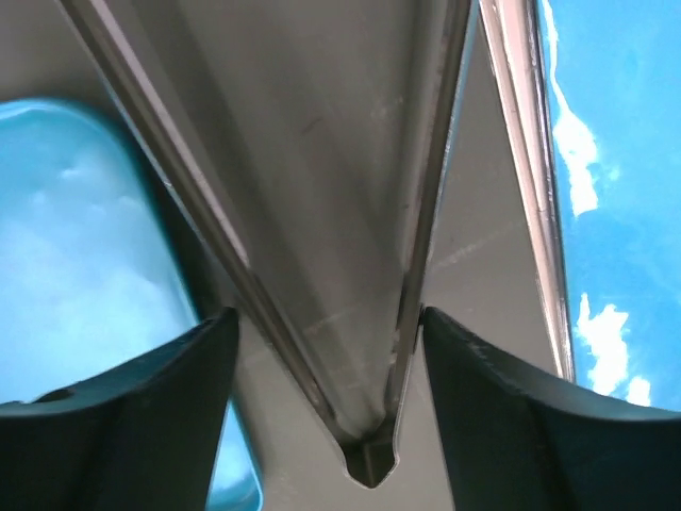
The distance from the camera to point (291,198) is 141 mm.
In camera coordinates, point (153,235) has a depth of 139 mm.
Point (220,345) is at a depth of 122 mm.
